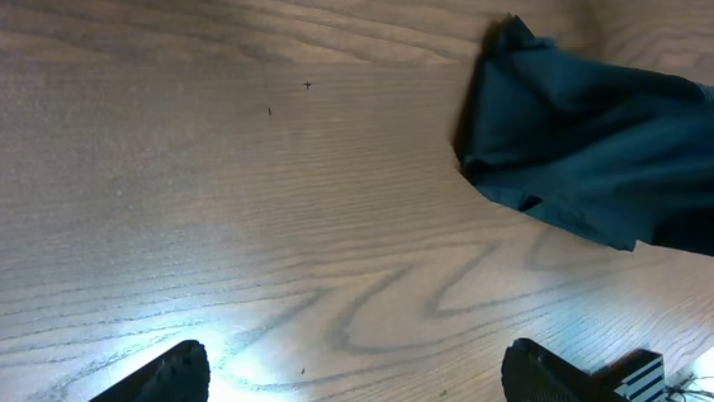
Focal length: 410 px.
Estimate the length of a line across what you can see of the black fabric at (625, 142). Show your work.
True span: about 18.4 cm
Edge pixels: (593, 240), (650, 72)
Span in pixels = sqrt((650 - 593)^2 + (240 - 72)^2) = 177 px
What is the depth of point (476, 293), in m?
0.412
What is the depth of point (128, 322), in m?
0.267
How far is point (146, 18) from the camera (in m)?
0.267
